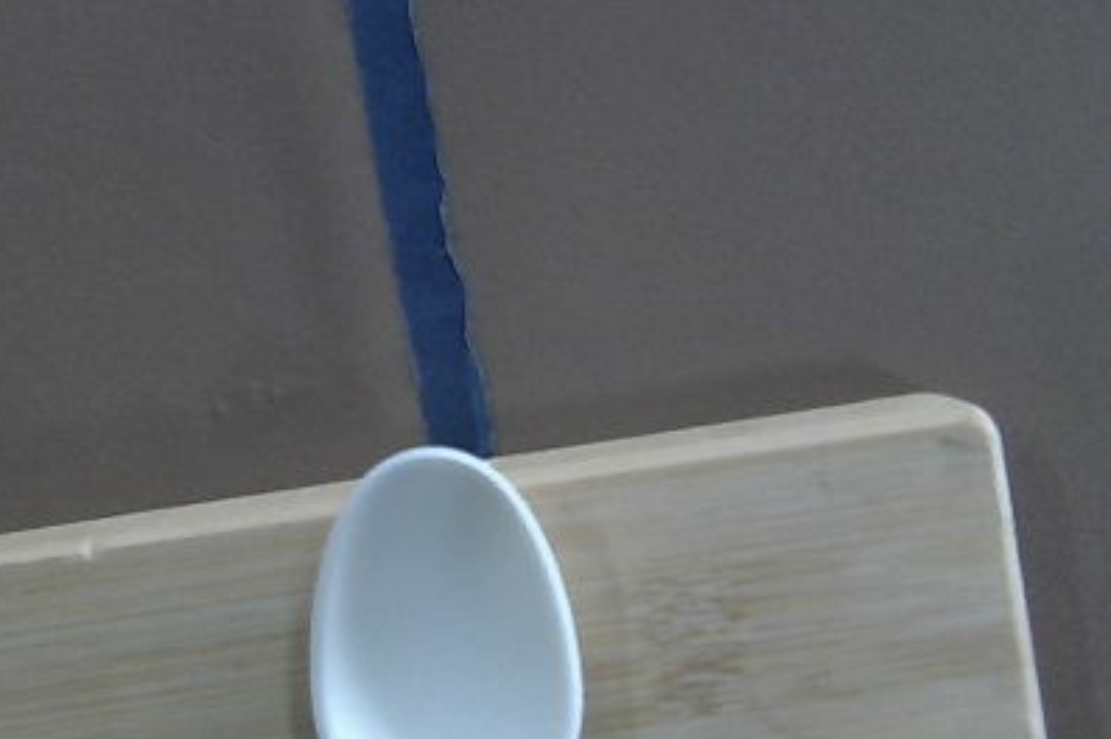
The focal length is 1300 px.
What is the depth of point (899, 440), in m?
0.167
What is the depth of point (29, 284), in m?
0.187
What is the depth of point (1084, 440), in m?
0.181
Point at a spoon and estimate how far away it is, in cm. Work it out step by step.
Pixel: (449, 659)
Edges: (314, 713), (580, 713)
Size in pixels = 580 − 314 = 266 px
Real size ≈ 3.3 cm
Depth = focal length × real size ÷ size in pixels = 1300 × 3.3 ÷ 266 = 16.1 cm
